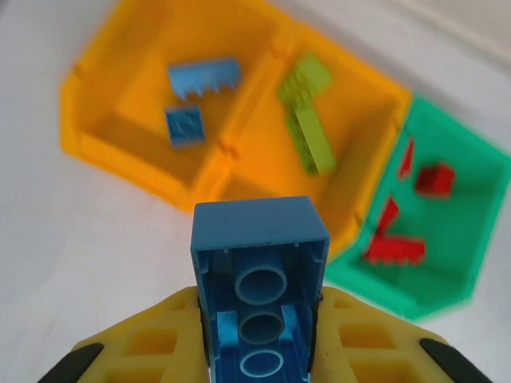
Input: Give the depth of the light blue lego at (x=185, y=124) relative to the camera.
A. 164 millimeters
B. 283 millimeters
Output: B
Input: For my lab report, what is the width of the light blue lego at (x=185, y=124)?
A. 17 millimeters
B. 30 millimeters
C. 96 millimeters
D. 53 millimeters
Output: B
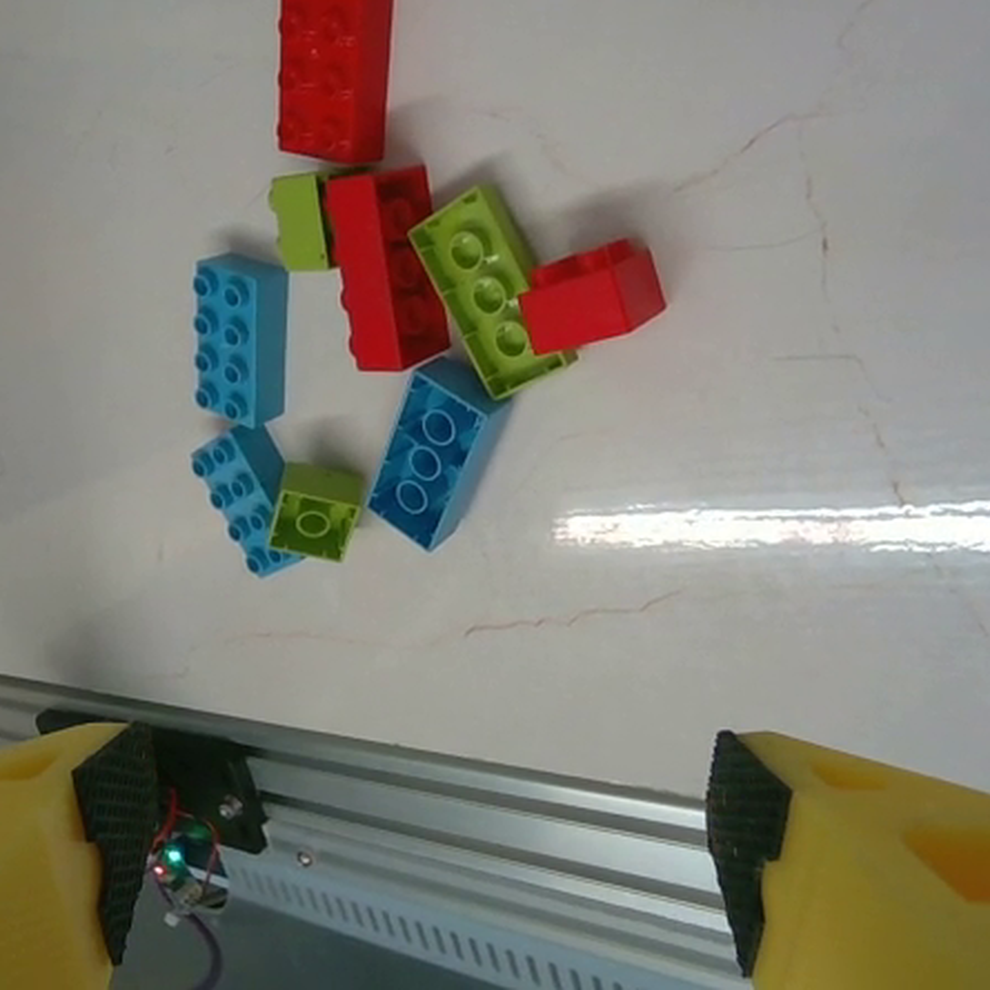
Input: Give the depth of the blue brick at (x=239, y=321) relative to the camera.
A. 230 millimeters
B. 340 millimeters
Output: B
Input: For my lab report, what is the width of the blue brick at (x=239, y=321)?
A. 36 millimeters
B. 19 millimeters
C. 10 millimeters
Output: A
